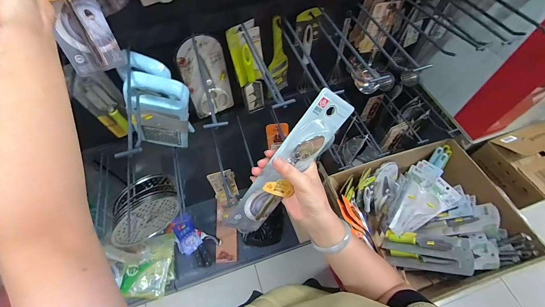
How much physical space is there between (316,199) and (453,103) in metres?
0.77

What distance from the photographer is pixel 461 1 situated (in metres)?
0.62

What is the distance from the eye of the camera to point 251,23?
61.6 centimetres

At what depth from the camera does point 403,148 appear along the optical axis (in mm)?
1044

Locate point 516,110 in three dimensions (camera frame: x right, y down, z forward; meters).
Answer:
(0.733, -0.129, 0.752)

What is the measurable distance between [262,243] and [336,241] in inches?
36.90

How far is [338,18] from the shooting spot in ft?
2.17

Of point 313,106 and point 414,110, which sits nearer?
point 313,106

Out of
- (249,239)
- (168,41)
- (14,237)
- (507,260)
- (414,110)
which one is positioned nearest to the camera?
(14,237)

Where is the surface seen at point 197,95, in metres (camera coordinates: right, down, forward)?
(-0.213, -0.164, 0.708)

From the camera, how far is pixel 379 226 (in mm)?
954

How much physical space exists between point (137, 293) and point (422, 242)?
122.2 centimetres

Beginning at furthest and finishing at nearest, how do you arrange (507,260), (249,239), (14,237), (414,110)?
(249,239) > (414,110) > (507,260) > (14,237)

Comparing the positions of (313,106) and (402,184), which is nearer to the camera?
(313,106)

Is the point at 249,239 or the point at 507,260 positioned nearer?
the point at 507,260

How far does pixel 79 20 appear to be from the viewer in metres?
0.32

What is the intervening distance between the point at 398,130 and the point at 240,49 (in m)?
0.56

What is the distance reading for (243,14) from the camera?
1.988 feet

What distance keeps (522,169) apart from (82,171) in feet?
3.49

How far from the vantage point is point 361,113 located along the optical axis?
3.102 feet

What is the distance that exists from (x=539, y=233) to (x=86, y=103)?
2.38 m

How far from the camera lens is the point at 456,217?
0.83 metres

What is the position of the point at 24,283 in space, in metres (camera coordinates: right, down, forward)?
(-0.223, 0.117, 0.225)
